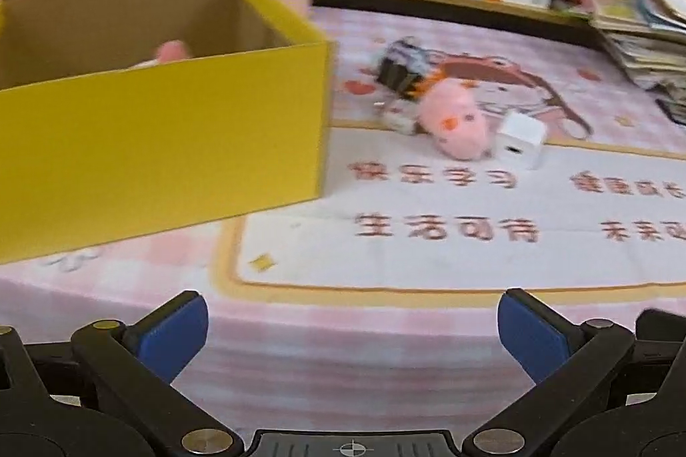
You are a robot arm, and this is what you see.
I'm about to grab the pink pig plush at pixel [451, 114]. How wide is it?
Roughly 4.5 cm.
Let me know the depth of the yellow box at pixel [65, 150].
Roughly 24.3 cm.
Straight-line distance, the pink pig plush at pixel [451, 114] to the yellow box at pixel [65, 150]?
Roughly 29.1 cm.
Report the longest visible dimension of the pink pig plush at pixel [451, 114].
Roughly 7.3 cm.
